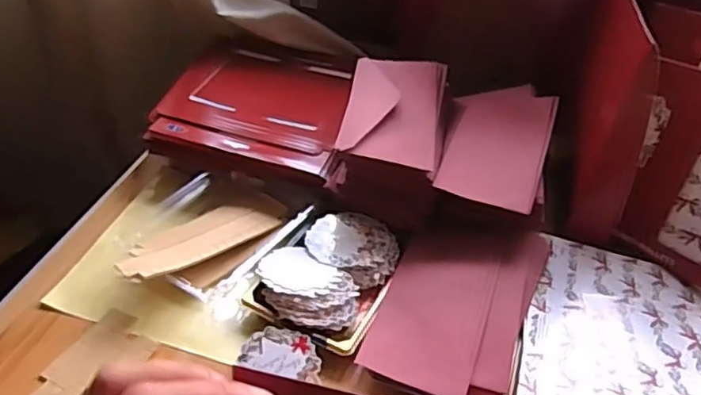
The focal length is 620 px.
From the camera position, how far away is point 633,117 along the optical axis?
1.794 ft

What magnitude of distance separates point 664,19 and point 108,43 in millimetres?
757

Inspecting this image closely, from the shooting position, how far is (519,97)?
2.276 feet

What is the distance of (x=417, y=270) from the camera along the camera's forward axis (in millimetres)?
589

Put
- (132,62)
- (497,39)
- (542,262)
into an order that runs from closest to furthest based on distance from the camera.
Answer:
1. (542,262)
2. (497,39)
3. (132,62)

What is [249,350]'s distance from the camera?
521 millimetres

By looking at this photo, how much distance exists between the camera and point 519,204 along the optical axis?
22.66 inches

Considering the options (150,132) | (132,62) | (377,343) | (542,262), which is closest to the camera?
(377,343)

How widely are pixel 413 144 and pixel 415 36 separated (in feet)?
0.83

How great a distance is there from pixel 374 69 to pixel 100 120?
568 millimetres

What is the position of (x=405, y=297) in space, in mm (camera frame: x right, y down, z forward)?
(50, 91, 566)

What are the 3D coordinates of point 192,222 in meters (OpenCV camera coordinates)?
(-0.162, 0.026, 0.640)

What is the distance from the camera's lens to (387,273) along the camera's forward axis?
595 millimetres

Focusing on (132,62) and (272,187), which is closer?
(272,187)

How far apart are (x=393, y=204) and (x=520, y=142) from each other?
14.7 centimetres

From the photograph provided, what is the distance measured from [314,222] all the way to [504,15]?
0.36m

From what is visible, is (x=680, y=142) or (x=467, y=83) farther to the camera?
(x=467, y=83)

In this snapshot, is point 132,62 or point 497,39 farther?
point 132,62

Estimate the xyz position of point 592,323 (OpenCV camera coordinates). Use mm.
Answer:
(211, 110, 543)

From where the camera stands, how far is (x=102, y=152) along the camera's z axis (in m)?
1.08

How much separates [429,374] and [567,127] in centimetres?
40.9

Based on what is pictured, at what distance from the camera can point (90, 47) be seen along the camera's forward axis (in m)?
0.93

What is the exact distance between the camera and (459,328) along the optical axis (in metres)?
0.54
